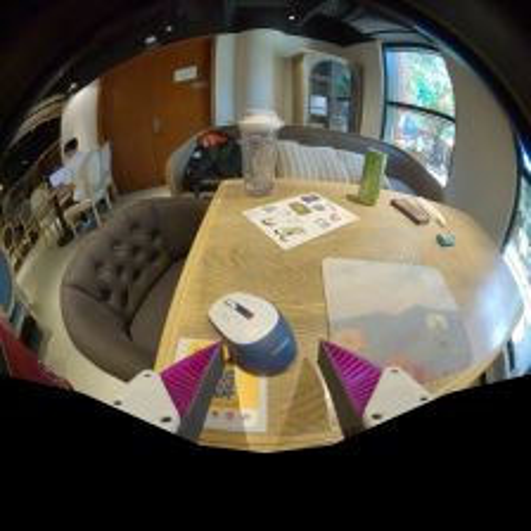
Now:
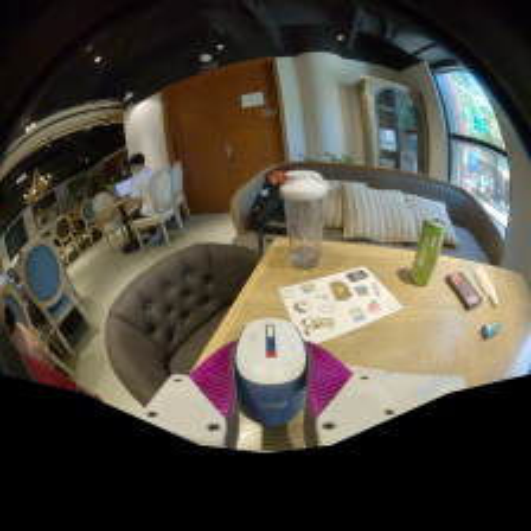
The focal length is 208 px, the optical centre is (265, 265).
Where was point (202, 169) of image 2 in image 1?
[129, 147]
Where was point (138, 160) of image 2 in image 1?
[72, 145]
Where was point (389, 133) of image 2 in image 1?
[321, 100]
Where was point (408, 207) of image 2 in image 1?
[340, 159]
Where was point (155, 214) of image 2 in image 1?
[86, 197]
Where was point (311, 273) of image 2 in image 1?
[268, 199]
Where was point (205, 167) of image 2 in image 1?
[132, 144]
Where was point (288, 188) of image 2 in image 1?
[247, 121]
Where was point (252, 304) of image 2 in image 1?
[219, 227]
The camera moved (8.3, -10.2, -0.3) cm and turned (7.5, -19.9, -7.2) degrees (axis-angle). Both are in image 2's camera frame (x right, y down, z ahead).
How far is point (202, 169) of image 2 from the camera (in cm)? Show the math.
Same point in image 1: (129, 147)
Lens distortion: too large to triangulate
Depth by eye: about 302.4 cm
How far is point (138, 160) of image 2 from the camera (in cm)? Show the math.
Same point in image 1: (72, 145)
Lens distortion: too large to triangulate
Depth by eye: about 201.8 cm
